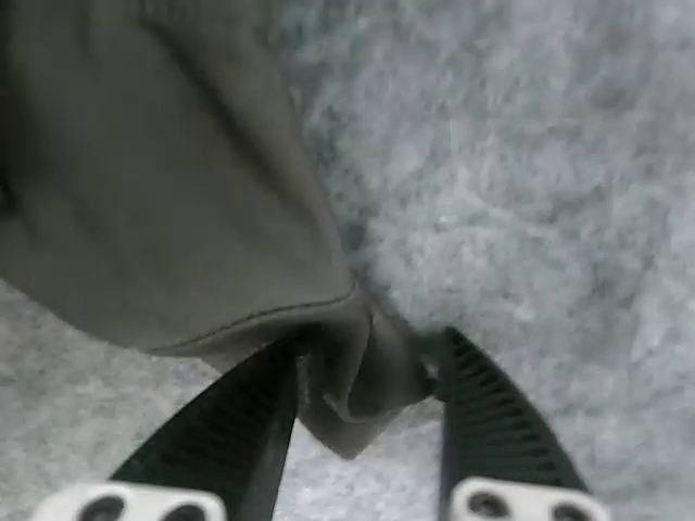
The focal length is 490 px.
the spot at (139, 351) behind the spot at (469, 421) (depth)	3 cm
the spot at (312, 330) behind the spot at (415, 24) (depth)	2 cm
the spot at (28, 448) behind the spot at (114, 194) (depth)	3 cm
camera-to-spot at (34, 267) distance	11 cm
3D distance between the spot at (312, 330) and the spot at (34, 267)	6 cm
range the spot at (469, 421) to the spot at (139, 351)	8 cm
